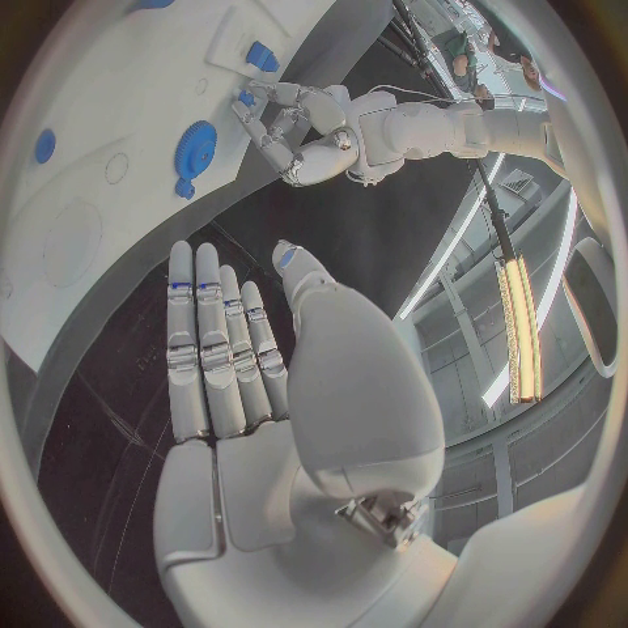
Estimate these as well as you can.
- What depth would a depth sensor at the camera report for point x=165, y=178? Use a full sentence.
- The camera sees point x=165, y=178 at a depth of 0.137 m.
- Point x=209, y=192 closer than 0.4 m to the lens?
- yep
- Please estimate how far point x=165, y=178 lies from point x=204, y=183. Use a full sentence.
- The estimated distance from point x=204, y=183 to point x=165, y=178 is 0.095 m.
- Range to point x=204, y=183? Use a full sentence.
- The image puts point x=204, y=183 at a depth of 0.222 m.
